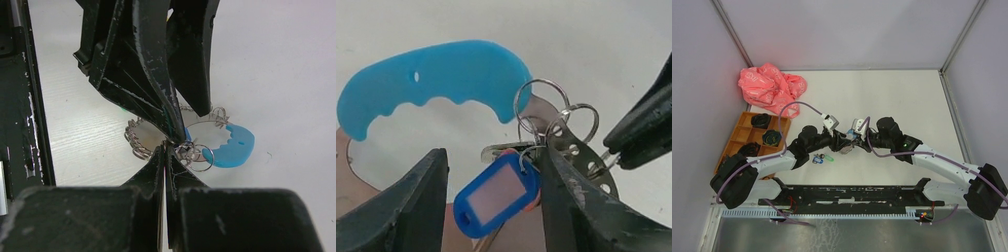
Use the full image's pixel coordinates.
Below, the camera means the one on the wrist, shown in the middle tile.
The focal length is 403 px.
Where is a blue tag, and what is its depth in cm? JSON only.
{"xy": [497, 198], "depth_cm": 15.8}
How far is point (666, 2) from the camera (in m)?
0.407
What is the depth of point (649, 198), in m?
0.300
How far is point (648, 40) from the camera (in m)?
0.375
